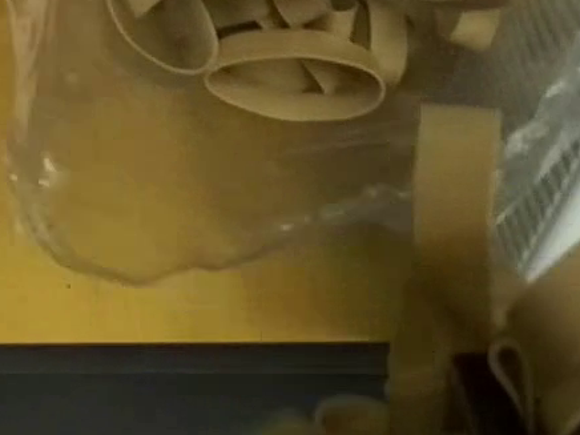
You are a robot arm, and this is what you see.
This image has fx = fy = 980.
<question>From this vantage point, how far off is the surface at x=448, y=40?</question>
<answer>12.0in</answer>
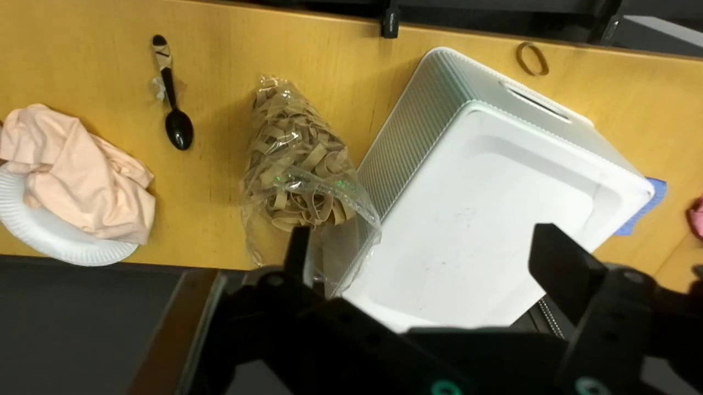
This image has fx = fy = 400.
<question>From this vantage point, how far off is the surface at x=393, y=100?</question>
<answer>22.0in</answer>
